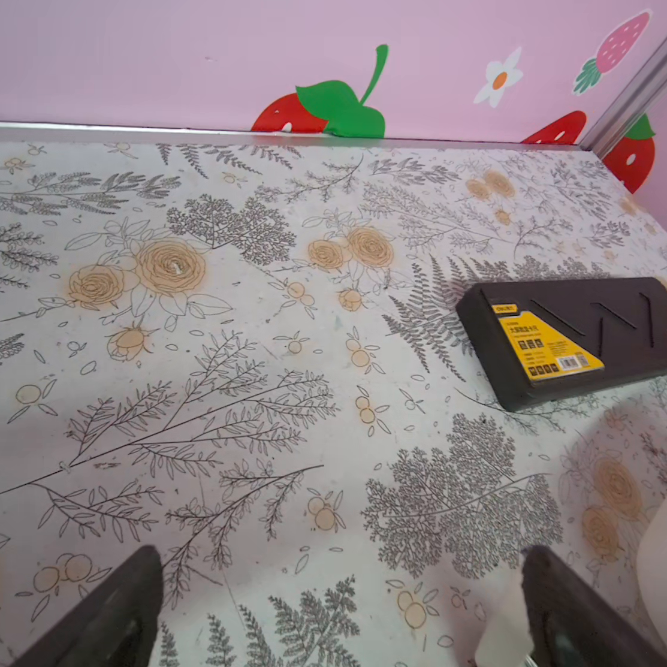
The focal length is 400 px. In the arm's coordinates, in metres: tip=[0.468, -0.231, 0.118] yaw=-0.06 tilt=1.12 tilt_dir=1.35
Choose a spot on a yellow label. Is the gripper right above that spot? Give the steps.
Yellow label: at (552, 358)
Going straight down, the gripper lands at: (267, 609)
Gap right in the picture ≈ 0.183 m
Gap up in the picture ≈ 0.140 m
Picture right, in the arm's axes = (cos(yaw), sin(yaw)) = (cos(-0.06), sin(-0.06)) = (0.998, -0.060)
Picture up, in the arm's axes = (-sin(yaw), cos(yaw)) = (0.060, 0.998)
Move = gap right × picture right + gap up × picture up = 0.183 × (0.998, -0.060) + 0.140 × (0.060, 0.998) = (0.191, 0.129) m
Goal = tip + move = (0.468, -0.231) + (0.191, 0.129) = (0.659, -0.102) m
Length of the move = √(0.191² + 0.129²) = 0.230 m
Lined up (within 0.02 m)? 0.230 ≥ 0.02, so no
